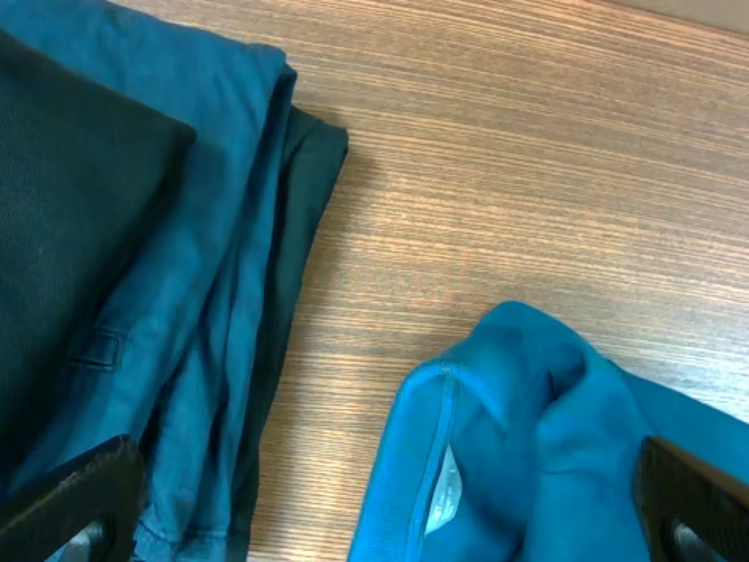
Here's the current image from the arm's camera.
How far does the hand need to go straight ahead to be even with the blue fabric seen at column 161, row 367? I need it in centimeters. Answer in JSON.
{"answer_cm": 8.5}
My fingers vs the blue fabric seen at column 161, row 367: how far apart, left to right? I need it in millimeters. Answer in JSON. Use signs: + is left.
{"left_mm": 86}
